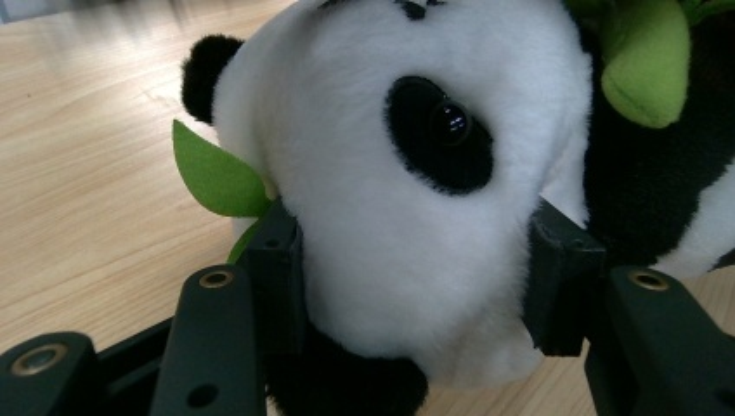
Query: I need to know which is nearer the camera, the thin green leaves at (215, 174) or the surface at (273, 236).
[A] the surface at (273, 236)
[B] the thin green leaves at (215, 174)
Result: [A] the surface at (273, 236)
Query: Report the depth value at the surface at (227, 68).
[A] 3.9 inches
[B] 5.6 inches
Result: [A] 3.9 inches
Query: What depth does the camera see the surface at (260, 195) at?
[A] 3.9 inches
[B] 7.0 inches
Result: [A] 3.9 inches
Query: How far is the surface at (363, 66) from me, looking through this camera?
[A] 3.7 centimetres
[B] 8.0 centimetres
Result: [B] 8.0 centimetres
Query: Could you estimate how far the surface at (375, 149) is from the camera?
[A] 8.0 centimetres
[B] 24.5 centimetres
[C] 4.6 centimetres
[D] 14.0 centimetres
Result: [A] 8.0 centimetres
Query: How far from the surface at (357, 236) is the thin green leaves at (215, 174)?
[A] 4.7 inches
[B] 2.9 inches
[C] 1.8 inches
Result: [C] 1.8 inches
